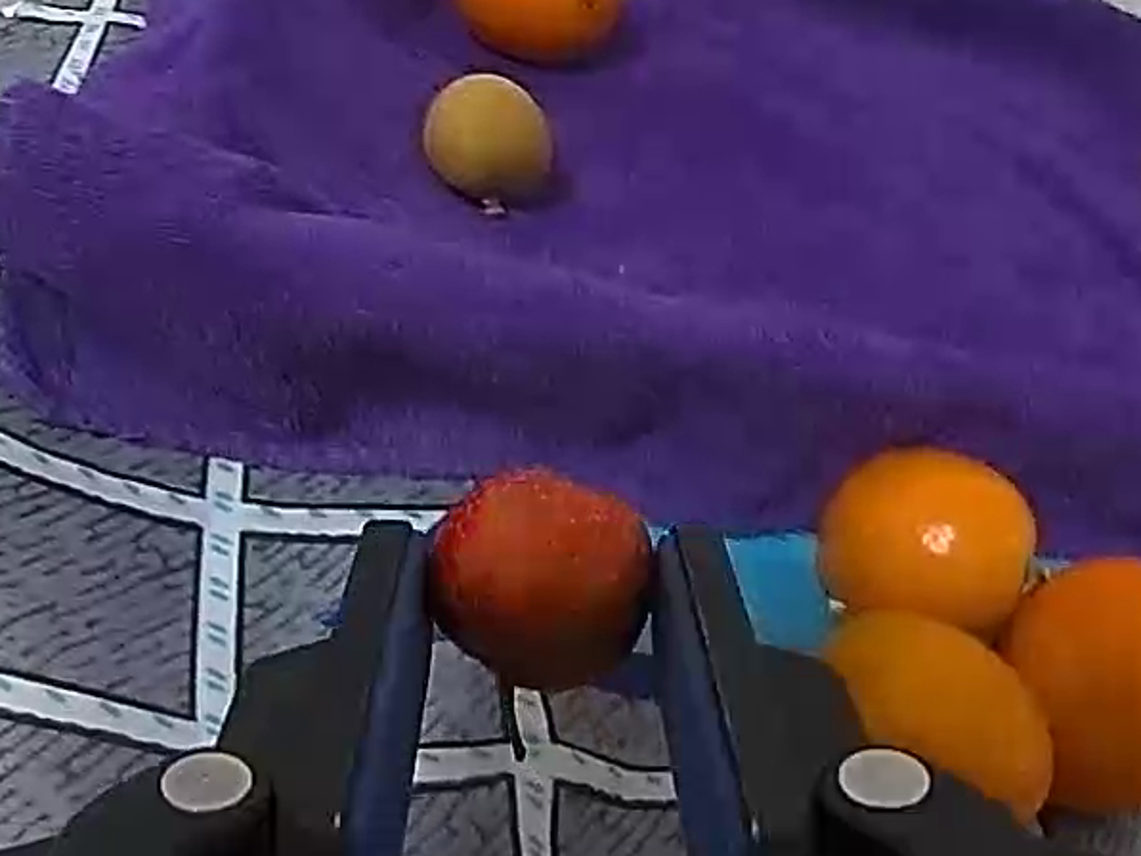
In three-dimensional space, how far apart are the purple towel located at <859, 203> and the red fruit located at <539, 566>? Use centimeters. Just about 18.6 centimeters.
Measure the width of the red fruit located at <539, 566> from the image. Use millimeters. I'd say 21 millimeters.
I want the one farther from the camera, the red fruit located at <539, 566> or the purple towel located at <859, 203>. It would be the purple towel.
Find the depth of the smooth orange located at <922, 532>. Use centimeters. That's 17.0 centimeters.
